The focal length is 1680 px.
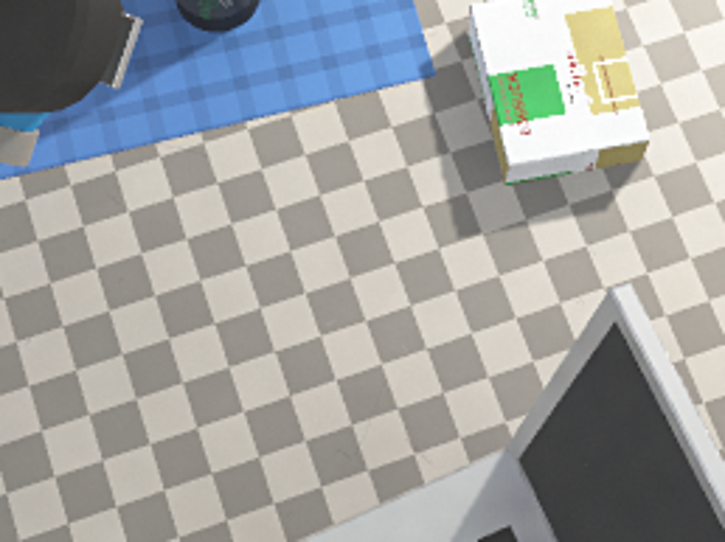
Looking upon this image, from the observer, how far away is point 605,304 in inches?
22.70

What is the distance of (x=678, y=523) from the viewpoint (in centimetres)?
58.6

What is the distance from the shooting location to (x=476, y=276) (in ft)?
2.593

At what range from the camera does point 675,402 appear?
55.5cm

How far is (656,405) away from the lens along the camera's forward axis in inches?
22.26
